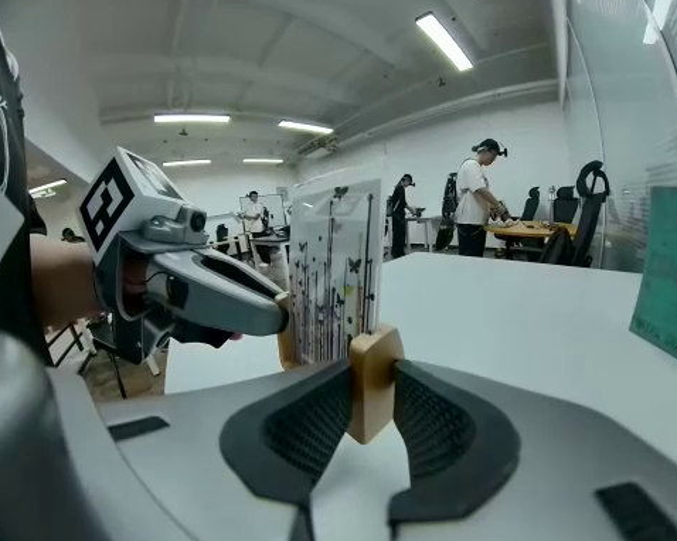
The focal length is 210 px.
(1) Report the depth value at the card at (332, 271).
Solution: The depth is 12.3 cm.
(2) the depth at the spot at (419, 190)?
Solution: Somewhere near 441.4 cm.
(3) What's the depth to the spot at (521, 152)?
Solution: Roughly 267.2 cm.
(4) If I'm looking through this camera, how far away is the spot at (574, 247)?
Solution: The camera is 63.9 cm from the spot at (574, 247).
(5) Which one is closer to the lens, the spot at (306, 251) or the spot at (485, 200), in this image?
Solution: The spot at (306, 251) sits closer.
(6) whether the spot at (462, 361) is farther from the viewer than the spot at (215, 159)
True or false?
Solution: false
